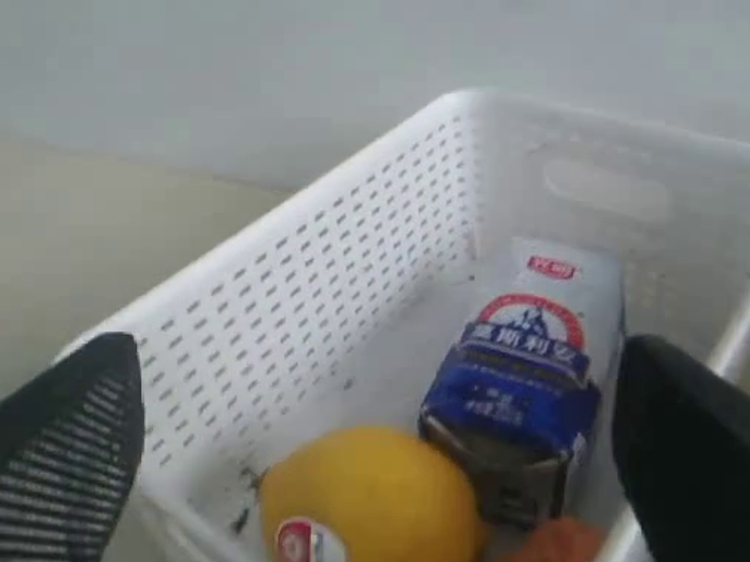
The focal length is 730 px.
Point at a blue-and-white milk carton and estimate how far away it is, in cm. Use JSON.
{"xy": [521, 376], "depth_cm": 22.8}
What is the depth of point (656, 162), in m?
0.279
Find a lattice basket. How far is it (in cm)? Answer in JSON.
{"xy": [337, 287], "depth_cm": 28.4}
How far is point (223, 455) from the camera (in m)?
0.256
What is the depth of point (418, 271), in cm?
32.6
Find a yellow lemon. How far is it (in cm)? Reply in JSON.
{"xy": [372, 497], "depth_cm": 19.8}
